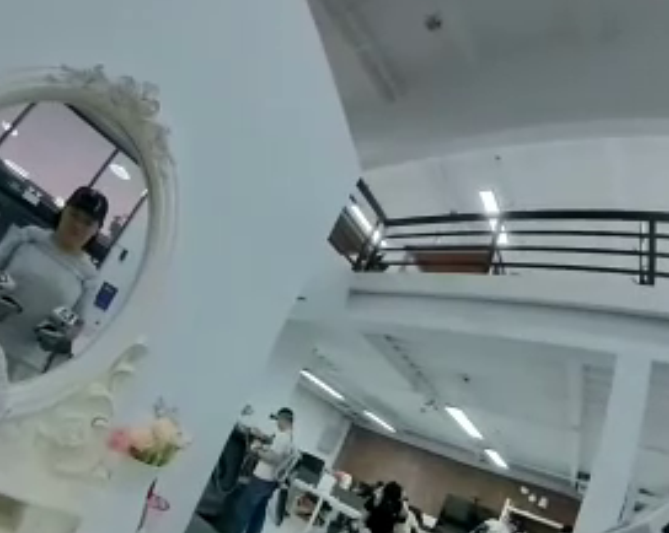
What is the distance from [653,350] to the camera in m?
1.949

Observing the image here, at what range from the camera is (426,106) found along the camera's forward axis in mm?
5037

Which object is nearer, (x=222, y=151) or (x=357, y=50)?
(x=222, y=151)

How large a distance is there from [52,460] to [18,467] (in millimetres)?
69

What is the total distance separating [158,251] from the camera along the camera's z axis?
2.431 ft

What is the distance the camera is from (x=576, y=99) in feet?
12.424

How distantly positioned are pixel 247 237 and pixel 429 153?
4309 millimetres

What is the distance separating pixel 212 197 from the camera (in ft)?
2.784

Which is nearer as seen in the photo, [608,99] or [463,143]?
[608,99]

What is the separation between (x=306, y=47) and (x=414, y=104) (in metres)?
4.515

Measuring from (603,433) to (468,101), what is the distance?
416.2 centimetres

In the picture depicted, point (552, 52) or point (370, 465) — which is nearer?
point (552, 52)

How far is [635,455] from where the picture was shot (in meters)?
1.625

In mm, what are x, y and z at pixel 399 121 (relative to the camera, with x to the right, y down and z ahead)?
(904, -2044, 5260)

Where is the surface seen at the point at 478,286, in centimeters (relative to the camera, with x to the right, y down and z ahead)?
(116.5, 12.9, 295.6)

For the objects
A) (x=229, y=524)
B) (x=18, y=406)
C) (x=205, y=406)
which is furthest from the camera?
(x=229, y=524)

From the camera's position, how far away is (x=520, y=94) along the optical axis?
422.2 cm

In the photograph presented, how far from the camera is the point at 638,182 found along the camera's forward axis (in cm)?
377.2

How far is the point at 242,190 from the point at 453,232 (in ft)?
10.296

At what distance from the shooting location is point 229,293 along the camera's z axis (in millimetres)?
890

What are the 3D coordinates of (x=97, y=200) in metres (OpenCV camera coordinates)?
(-0.468, -0.153, 0.682)

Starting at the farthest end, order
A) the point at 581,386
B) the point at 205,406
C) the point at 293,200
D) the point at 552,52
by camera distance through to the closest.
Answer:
the point at 552,52 → the point at 581,386 → the point at 293,200 → the point at 205,406

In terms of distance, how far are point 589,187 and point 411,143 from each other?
7.406 feet
